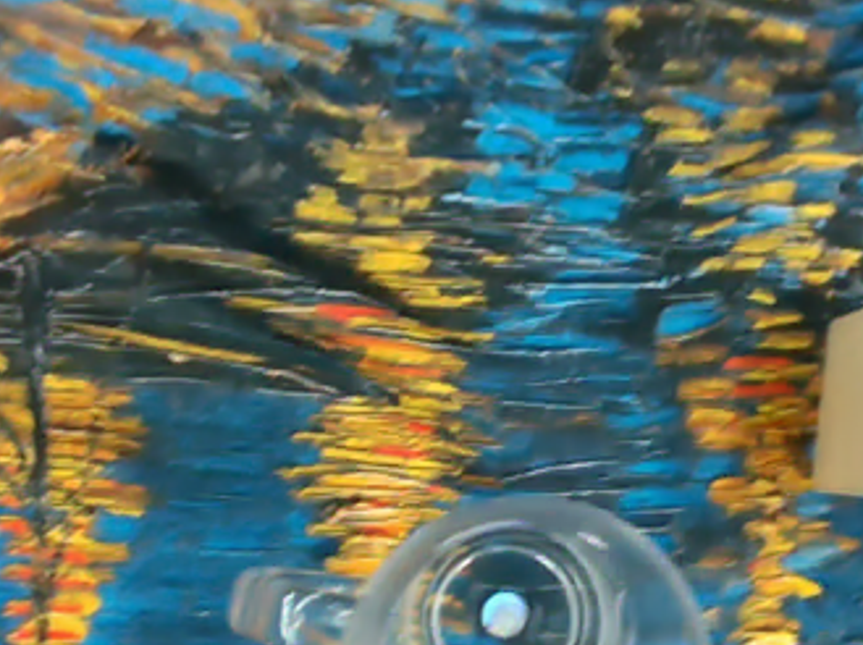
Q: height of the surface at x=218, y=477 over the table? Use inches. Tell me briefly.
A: It's 0.0 inches up.
